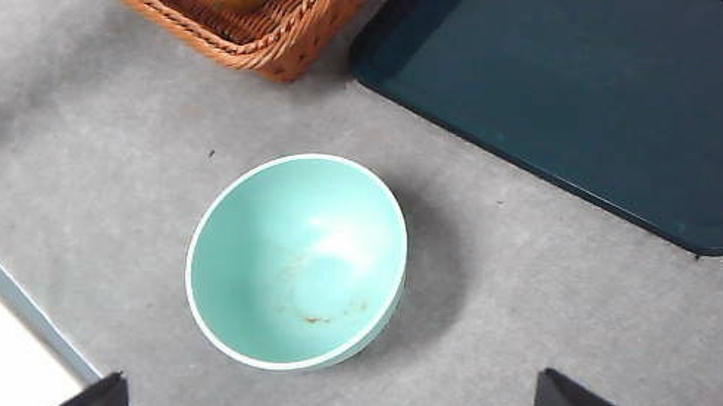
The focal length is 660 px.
With the dark teal rectangular tray seen at <625, 74> and the bowl seen at <296, 261> compared, the object at the greater distance from the fingertips is the dark teal rectangular tray.
The sideways direction that takes the gripper away from the wicker basket seen at <279, 30> is right.
In image terms, the vertical direction the wicker basket seen at <279, 30> must move to reach the bowl seen at <296, 261> is down.
